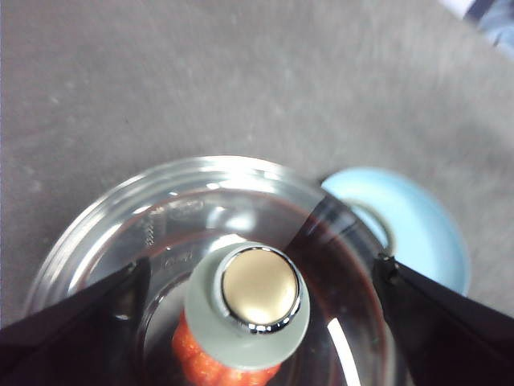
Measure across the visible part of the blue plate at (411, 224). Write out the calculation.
Physical size ≈ 18.5 cm
Opposite edges: (353, 168), (469, 281)
Size in pixels = √((469 - 353)² + (281 - 168)²) = 162 px
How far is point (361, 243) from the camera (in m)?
0.27
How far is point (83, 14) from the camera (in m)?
0.53
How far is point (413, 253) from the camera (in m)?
0.44
